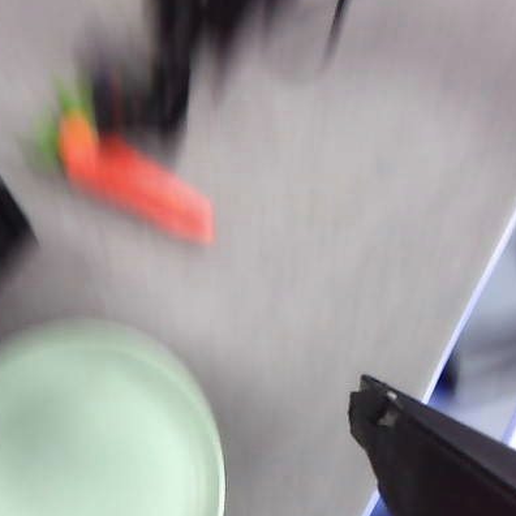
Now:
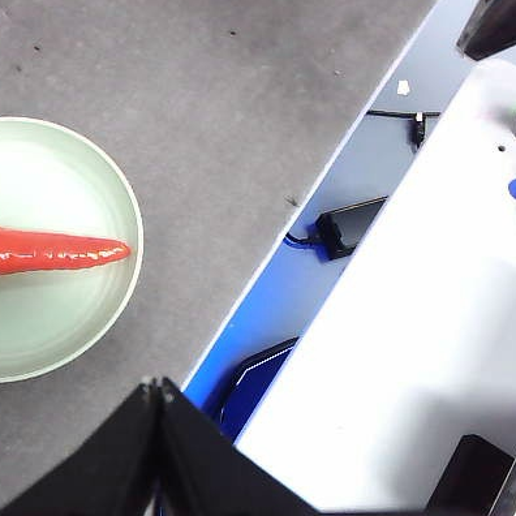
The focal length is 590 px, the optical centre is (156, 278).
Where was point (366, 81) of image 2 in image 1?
[476, 252]
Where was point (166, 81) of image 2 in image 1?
[240, 268]
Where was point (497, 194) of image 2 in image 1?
out of view
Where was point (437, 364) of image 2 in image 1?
out of view
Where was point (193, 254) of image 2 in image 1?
[286, 478]
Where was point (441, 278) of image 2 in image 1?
out of view
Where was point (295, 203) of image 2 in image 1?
hidden
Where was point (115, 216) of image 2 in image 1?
[191, 434]
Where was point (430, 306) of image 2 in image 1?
out of view
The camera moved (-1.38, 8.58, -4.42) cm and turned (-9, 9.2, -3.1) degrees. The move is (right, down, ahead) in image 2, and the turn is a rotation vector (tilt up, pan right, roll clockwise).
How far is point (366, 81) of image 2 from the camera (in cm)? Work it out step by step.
Same point in image 1: (476, 252)
Lens distortion: small
Corrected for the turn = (476, 252) rotated by (9, -9.2, 3.1) degrees = (370, 177)
Disparity in y = 177 - 81 = 96 px
Pixels from centre = 177 - 278 = -101 px
Depth = (focal length * move down - pixels from centre * move ahead) / disparity = (590 * 8.58 - (-101) * (-4.42)) / 96 = (5062.2 - 446.42) / 96 = 4615.78 / 96 = 48.1 cm
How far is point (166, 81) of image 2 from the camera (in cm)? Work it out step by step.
Same point in image 1: (240, 268)
Lens distortion: small
Corrected for the turn = (240, 268) rotated by (9, -9.2, 3.1) degrees = (148, 177)
Disparity in y = 177 - 81 = 96 px
Pixels from centre = 177 - 278 = -101 px
Depth = (focal length * move down - pixels from centre * move ahead) / disparity = (590 * 8.58 - (-101) * (-4.42)) / 96 = (5062.2 - 446.42) / 96 = 4615.78 / 96 = 48.1 cm
